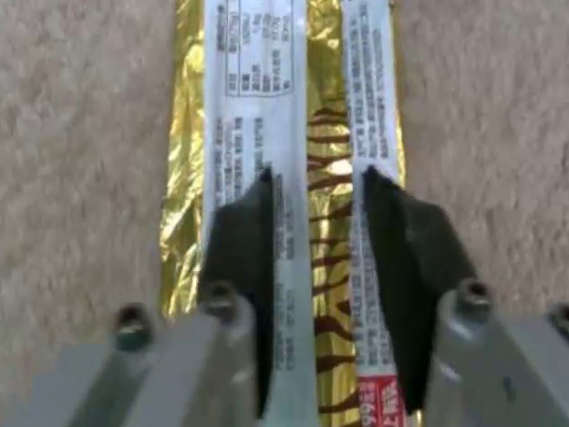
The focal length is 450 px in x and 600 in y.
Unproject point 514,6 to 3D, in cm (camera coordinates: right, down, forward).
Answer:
(7.5, -5.0, 14.3)

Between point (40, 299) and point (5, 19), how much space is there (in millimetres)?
74

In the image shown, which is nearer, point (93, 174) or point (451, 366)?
point (451, 366)

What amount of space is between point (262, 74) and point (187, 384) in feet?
0.275

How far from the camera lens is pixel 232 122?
0.129 m

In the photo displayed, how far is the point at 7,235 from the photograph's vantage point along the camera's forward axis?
5.37 inches

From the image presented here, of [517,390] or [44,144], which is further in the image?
[44,144]

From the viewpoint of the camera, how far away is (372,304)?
119mm

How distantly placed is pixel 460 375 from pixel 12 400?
123 millimetres

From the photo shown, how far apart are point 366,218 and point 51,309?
95 millimetres

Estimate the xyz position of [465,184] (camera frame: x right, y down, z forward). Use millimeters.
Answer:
(55, -7, 134)

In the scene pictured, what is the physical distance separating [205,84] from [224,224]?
4.6 centimetres

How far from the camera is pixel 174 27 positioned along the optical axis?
146 millimetres

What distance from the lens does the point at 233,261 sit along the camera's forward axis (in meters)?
0.094

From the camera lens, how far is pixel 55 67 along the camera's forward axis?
0.145m

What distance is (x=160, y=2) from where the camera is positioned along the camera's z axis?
148mm

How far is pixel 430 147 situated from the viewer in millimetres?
136

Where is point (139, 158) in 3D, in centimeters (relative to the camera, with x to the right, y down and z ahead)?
(-4.6, -1.3, 13.9)

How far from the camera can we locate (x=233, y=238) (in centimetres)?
10.0

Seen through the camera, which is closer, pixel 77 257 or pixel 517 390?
pixel 517 390
